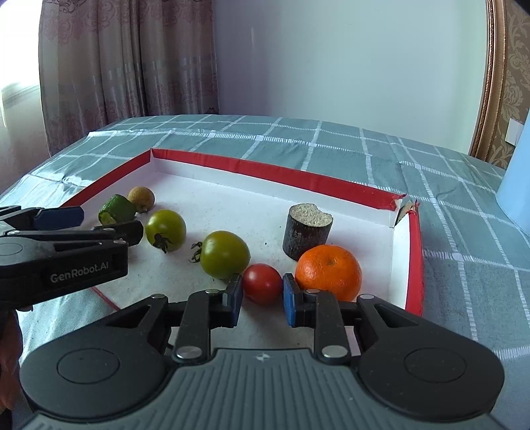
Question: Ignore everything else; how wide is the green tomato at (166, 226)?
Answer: approx. 35 millimeters

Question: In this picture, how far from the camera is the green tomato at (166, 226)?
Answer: approx. 188 millimeters

